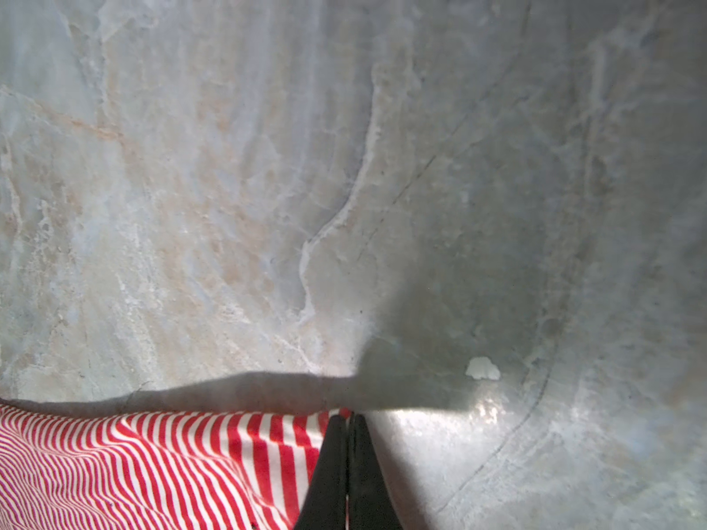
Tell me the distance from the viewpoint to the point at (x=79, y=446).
It's roughly 17.4 cm from the lens.
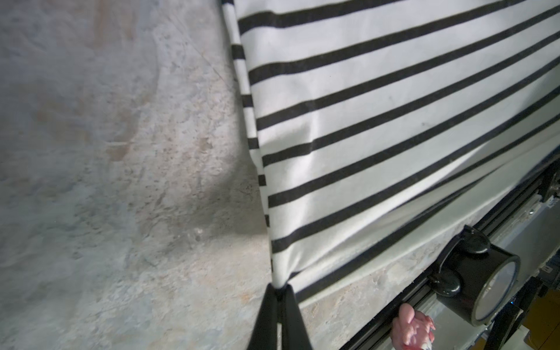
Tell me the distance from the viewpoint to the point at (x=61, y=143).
It's roughly 7.4 cm from the lens.
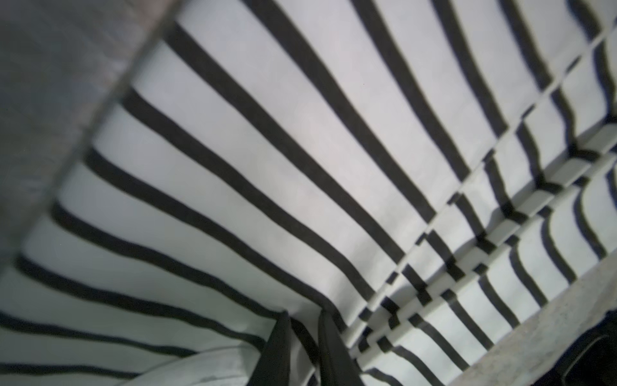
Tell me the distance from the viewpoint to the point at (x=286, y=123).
It's roughly 6.5 cm from the lens.
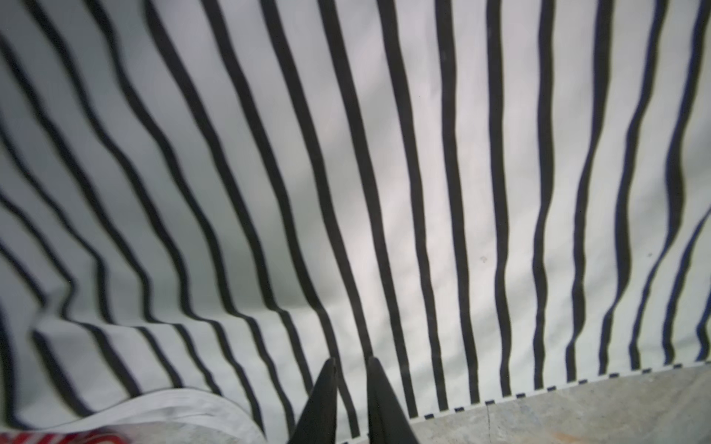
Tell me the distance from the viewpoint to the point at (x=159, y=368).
It's roughly 14.0 cm from the lens.
